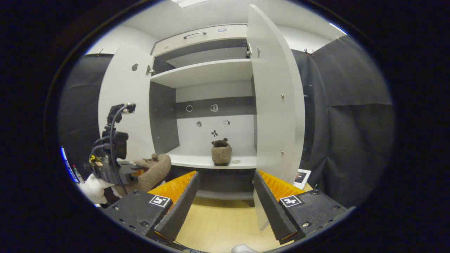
### If someone denied that the plush toy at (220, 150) is nearer the camera than the dark strip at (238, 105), would they be wrong or right?
wrong

### Assuming identical actual sizes, which would cover fewer pixels: the plush toy or the dark strip?
the dark strip

